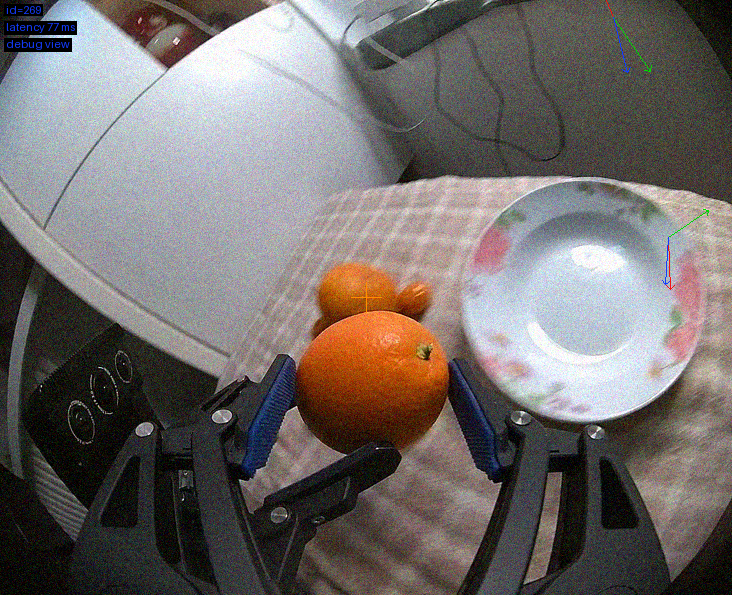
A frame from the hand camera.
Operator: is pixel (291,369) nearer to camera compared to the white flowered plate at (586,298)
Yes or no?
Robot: yes
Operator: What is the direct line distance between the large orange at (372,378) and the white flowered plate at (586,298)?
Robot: 16.3 centimeters
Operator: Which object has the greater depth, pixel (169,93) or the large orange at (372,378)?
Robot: pixel (169,93)
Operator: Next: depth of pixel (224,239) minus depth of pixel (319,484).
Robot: 33.0 centimeters
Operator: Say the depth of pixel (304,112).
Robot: 45.3 centimeters
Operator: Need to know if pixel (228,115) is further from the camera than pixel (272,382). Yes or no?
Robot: yes
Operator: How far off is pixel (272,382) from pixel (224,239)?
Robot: 38.8 centimeters
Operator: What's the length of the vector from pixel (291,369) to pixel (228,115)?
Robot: 45.4 centimeters
